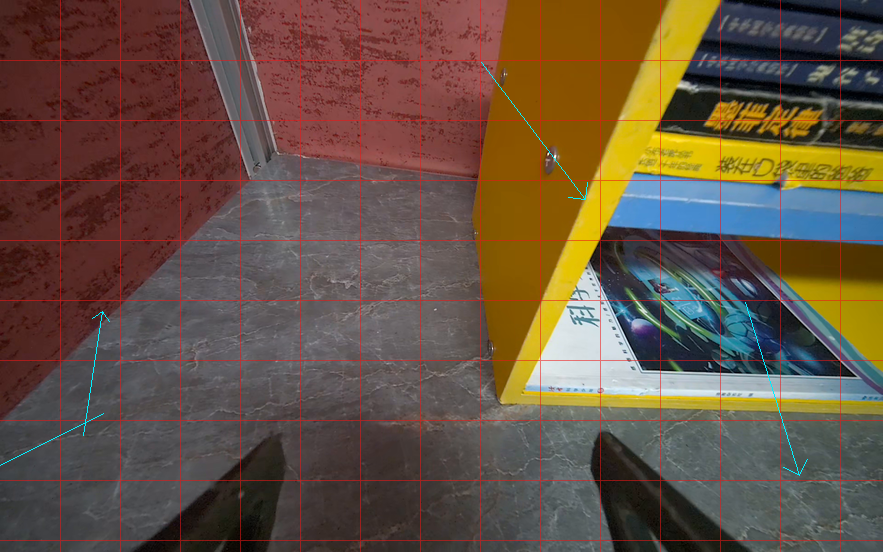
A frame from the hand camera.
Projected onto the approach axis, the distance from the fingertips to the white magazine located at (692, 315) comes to 141 mm.
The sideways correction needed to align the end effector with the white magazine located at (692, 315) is 202 mm right.
